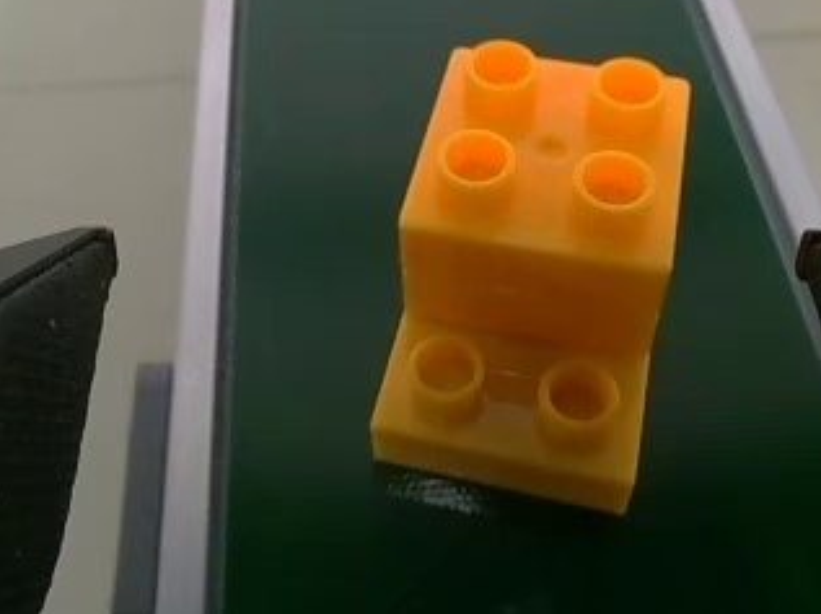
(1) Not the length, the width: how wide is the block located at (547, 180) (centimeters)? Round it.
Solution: 3 centimetres.
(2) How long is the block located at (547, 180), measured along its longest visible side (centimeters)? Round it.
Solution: 5 centimetres.
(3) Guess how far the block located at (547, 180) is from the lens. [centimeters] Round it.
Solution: 10 centimetres.
